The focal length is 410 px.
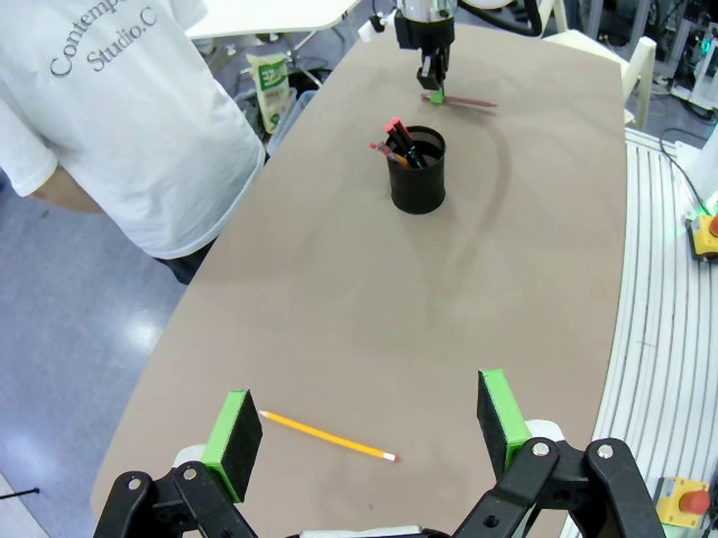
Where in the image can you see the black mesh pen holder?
(417, 173)

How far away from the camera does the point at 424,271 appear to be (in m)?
0.548

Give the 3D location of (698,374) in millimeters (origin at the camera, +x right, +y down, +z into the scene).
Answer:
(587, 172, 519)

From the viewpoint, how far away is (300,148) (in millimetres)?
696

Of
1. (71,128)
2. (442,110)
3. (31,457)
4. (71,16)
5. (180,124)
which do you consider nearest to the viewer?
(71,16)

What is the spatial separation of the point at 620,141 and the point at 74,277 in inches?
98.94

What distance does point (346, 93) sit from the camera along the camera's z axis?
752mm

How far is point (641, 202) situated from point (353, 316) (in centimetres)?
63.5

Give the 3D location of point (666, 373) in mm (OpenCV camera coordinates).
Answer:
(515, 165, 535)

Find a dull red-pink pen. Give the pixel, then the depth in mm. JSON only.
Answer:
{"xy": [470, 101], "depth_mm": 682}

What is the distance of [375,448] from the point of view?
44.6 centimetres

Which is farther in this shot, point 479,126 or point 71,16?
point 479,126

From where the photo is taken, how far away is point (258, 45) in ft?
8.576

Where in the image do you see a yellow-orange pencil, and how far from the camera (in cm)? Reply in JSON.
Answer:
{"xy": [328, 438], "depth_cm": 46.1}

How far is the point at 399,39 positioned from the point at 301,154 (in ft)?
0.856

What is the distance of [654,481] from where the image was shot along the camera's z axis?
1.518 ft

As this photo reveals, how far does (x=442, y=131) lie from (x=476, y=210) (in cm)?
17.6

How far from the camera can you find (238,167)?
30.94 inches

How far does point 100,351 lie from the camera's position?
1682 millimetres

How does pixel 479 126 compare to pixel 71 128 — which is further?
pixel 479 126
